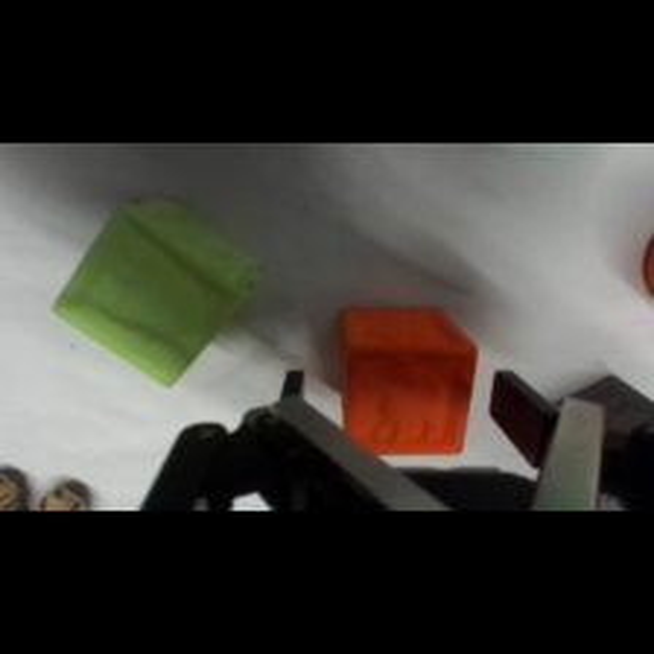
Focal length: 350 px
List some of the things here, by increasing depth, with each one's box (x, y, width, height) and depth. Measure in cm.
- green cube: [55, 201, 208, 184], 13.4 cm
- orange cube: [342, 309, 137, 146], 14.8 cm

